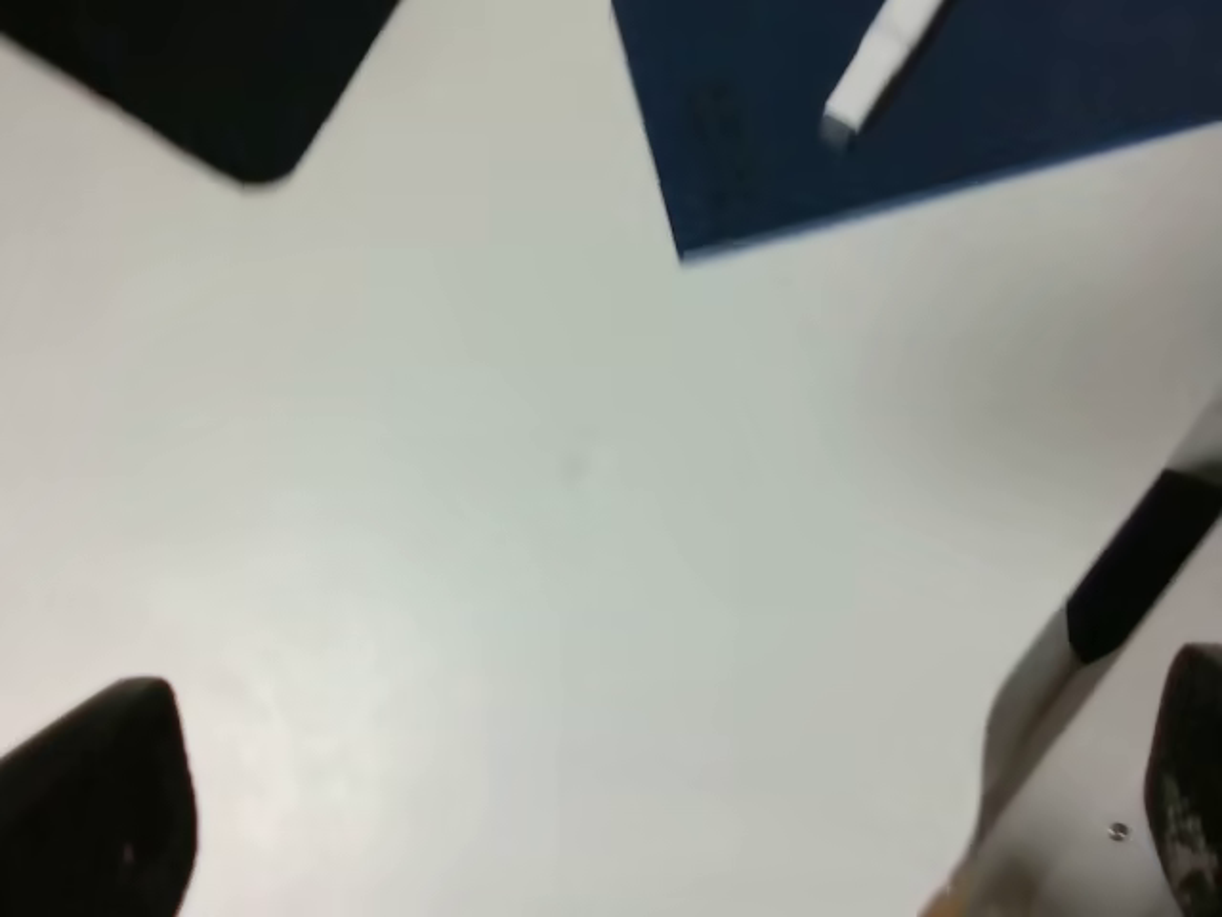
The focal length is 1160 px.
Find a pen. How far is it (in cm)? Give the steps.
Pixel: (883, 67)
Edges: (856, 52), (895, 76)
Size in the image = sqrt((895 - 856)^2 + (76 - 52)^2) = 46 px
Real size ≈ 1.5 cm
Distance = focal length * real size / size in the image = 1160 * 1.5 / 46 = 37.8 cm
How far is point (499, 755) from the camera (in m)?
0.409
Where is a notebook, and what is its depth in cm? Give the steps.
Pixel: (919, 94)
Edges: (646, 130), (1182, 130)
Size in the image = 1182 - 646 = 536 px
Real size ≈ 18.2 cm
Distance = focal length * real size / size in the image = 1160 * 18.2 / 536 = 39.4 cm
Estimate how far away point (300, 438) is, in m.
0.416
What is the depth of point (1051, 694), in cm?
40.0
